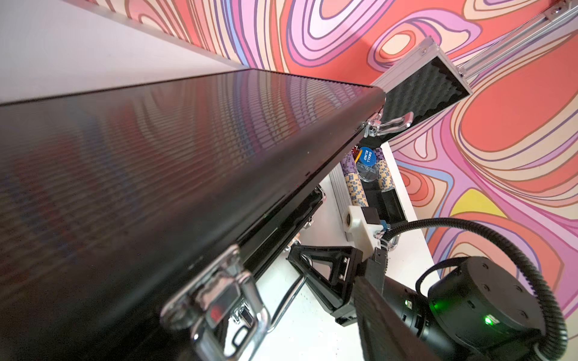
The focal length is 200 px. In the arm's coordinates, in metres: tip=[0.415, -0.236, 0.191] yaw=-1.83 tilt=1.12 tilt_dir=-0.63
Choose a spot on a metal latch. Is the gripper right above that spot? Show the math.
Metal latch: at (199, 306)
Spot straight below the gripper: (190, 298)
Offset right in the image ≈ -0.043 m (measured in the arm's xy plane; from this camera angle, the point appears right of the landing spot)
Offset up in the image ≈ -0.005 m
Image right, in the arm's axes = (cos(yaw), sin(yaw)) = (cos(-1.83), sin(-1.83)) = (-0.256, -0.967)
Image up, in the arm's axes = (-sin(yaw), cos(yaw)) = (0.967, -0.256)
Move = offset right * image right + offset up * image up = -0.043 * (-0.256, -0.967) + (-0.005) * (0.967, -0.256) = (0.006, 0.043) m
New position = tip + move = (0.415, -0.236) + (0.006, 0.043) = (0.421, -0.193) m
Distance to move = sqrt(0.006^2 + 0.043^2) = 0.043 m
Lined up (within 0.02 m)? 0.043 >= 0.02, so no
